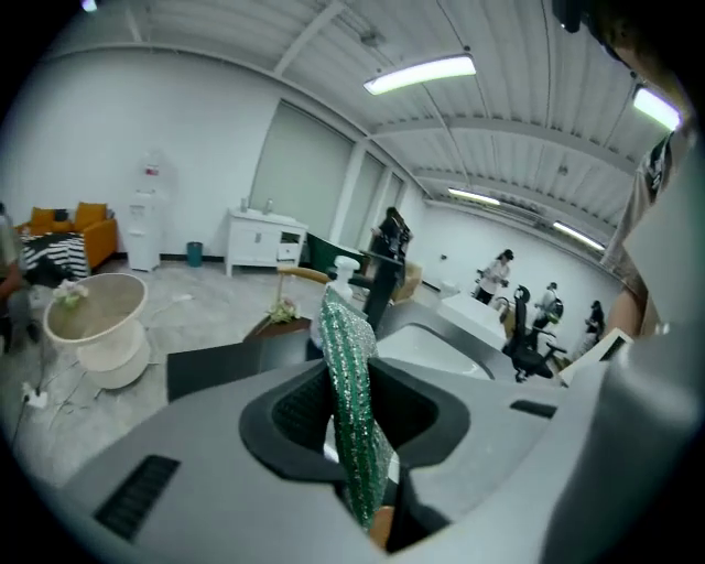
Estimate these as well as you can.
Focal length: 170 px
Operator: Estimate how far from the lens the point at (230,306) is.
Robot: That's 52.7 inches.
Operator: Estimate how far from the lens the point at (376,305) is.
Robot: That's 14.8 inches.
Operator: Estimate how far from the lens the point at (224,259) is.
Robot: That's 82.4 inches.
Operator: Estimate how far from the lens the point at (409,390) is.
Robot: That's 2.6 inches.
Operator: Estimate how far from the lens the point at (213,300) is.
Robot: That's 51.8 inches.
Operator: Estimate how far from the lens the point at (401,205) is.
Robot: That's 158.4 inches.
